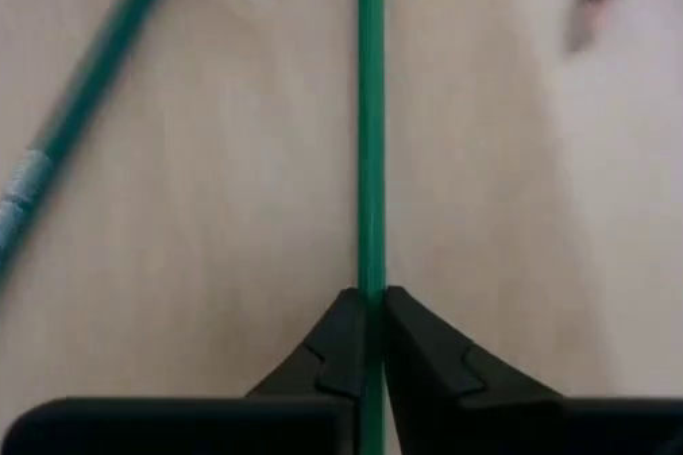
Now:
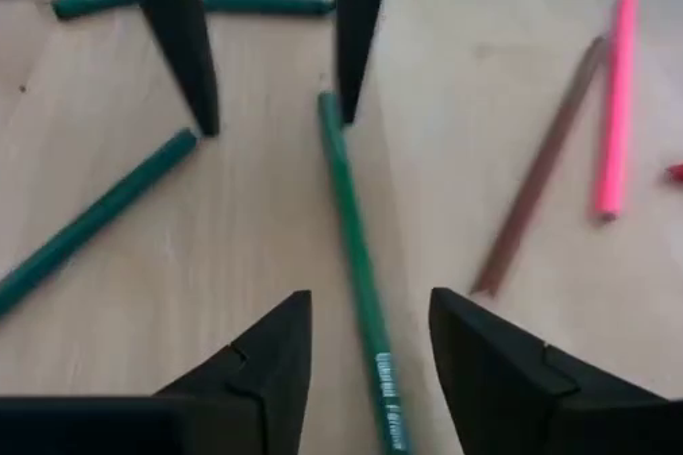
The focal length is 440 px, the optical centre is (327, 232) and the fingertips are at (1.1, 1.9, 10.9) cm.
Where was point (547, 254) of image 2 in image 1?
out of view
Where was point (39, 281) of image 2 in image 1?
[122, 56]
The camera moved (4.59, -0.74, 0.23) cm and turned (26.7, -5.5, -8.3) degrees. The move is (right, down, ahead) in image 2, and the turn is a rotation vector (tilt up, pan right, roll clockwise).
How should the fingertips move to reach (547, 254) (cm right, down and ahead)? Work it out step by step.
Match in image 1: out of view, so can't triangulate
Estimated depth ≈ 14.5 cm
Right of the camera = (x - centre x) · depth / focal length = (547 - 327) · 14.5 / 440 = 7.2 cm
Down from the camera = (y - centre y) · depth / focal length = (254 - 232) · 14.5 / 440 = 0.7 cm
From the fingertips = (right, down, depth) - fingertips = (7.2, 0.7, 14.5) - (1.1, 1.9, 10.9) = (6.1, -1.2, 3.6) cm
Between the fingers? no
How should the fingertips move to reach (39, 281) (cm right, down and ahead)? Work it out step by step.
Match in image 1: (122, 56)
Lens distortion: small
Corrected for the turn = (122, 56) rotated by (-26.7, 5.5, 8.3) degrees = (196, 250)
Shift in x = 196 - 39 = 157 px
Pixels from centre = 196 - 327 = -131 px
Depth = (focal length · move right - pixels from centre · move ahead) / shift = (440 · 4.59 - (-131) · 0.23) / 157 = (2019.6 - (-30.13)) / 157 = 2049.73 / 157 = 13.1 cm
Right of the camera = (x - centre x) · depth / focal length = (39 - 327) · 13.1 / 440 = -8.6 cm
Down from the camera = (y - centre y) · depth / focal length = (281 - 232) · 13.1 / 440 = 1.5 cm
From the fingertips = (right, down, depth) - fingertips = (-8.6, 1.5, 13.1) - (1.1, 1.9, 10.9) = (-9.7, -0.4, 2.2) cm
Between the fingers? no
